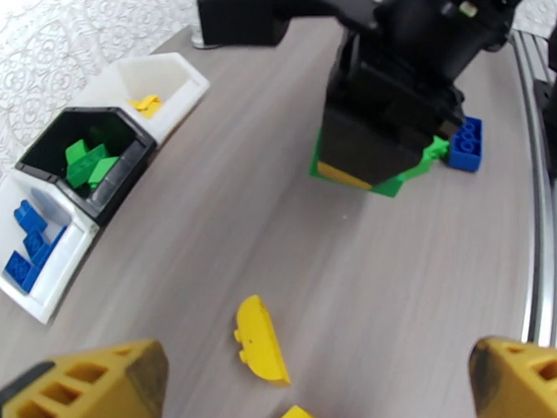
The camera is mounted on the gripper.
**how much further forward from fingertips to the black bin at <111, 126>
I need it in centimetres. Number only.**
30

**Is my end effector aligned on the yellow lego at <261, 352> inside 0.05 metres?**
Nope

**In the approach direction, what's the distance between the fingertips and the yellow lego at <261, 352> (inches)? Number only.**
3

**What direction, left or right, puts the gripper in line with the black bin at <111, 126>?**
left

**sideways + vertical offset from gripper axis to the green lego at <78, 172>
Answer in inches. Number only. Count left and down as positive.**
[12, 2]

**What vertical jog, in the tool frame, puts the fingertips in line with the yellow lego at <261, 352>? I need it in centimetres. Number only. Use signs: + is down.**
10

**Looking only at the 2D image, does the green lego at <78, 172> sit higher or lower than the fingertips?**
Higher

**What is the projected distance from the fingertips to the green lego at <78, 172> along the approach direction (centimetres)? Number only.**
28

